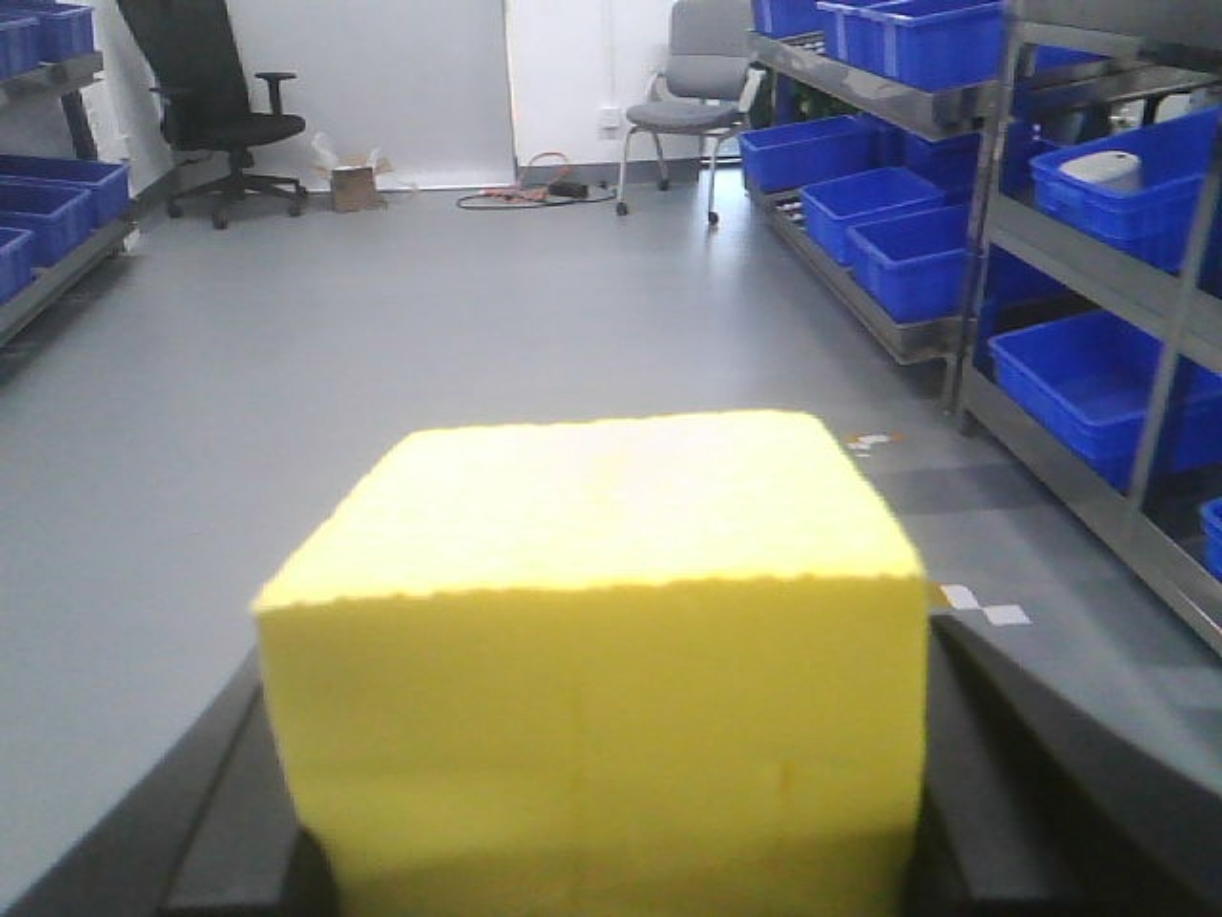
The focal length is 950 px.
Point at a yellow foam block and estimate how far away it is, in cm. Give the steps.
Pixel: (602, 650)
Edge pixels: (260, 663), (927, 663)
Span in the image = 927 - 260 = 667 px
True span ≈ 5.4 cm
Distance = focal length * true span / span in the image = 950 * 5.4 / 667 = 7.7 cm
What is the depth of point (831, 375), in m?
2.53
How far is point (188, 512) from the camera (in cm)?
204.7
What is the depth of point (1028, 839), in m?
0.08
